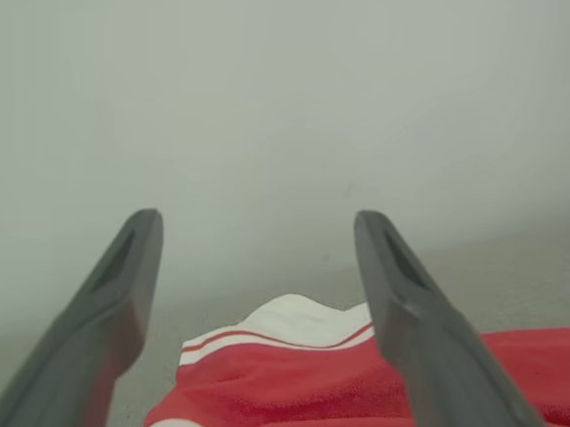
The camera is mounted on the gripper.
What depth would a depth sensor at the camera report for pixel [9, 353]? 37.9 cm from the camera.
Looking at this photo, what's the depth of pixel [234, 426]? It's 27.5 cm away.
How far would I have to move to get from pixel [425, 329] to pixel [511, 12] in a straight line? Around 60.8 cm.
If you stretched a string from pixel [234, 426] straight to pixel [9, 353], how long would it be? ~22.5 cm
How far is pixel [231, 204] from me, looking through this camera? It's roughly 56.7 cm from the lens.
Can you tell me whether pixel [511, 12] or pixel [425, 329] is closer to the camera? Should be pixel [425, 329].
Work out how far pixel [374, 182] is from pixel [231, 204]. 18.3 cm or so.
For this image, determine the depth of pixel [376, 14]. I'd say 52.9 cm.
